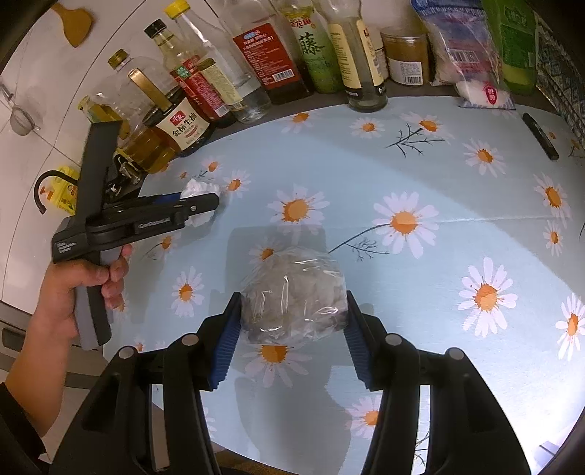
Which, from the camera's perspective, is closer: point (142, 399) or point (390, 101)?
point (142, 399)

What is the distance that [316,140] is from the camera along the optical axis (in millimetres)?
252

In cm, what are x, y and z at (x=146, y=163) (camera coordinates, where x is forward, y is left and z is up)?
(39.4, 31.2, 17.2)

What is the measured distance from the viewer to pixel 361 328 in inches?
3.30

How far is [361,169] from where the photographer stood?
21.2 centimetres

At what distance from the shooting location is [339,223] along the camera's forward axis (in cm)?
19.9

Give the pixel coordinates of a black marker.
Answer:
(540,136)

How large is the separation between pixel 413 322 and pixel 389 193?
0.379ft

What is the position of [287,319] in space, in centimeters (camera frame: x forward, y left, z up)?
(9.3, 0.1, -3.3)

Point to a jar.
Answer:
(406, 55)

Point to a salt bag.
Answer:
(475, 62)

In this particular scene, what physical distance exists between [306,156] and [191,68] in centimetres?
23.6

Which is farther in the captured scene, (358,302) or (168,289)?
(168,289)

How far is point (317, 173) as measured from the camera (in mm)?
231

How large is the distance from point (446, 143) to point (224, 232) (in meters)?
0.272

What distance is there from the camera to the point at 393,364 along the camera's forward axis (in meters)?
0.061

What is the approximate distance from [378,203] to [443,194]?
65 mm

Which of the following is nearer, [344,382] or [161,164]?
[344,382]

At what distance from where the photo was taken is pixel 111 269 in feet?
0.530

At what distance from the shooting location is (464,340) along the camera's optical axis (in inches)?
4.68
